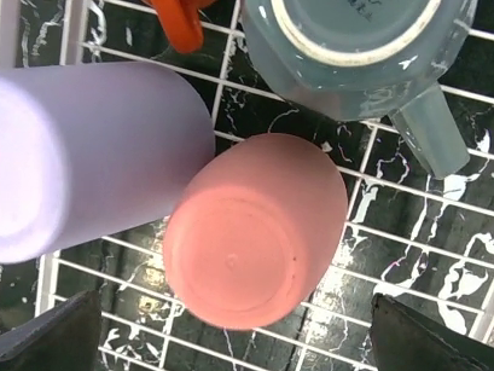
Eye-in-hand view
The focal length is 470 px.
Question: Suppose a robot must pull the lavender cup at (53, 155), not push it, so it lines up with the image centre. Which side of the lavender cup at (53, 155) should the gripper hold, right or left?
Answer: Right.

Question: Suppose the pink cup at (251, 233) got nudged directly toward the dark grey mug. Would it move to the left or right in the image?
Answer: Right.

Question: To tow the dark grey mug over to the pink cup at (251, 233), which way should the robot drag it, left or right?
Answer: Left.

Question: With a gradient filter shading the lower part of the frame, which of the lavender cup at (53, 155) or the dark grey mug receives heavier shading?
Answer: The lavender cup.

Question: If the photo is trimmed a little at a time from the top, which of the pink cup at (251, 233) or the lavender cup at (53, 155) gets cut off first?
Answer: The lavender cup.

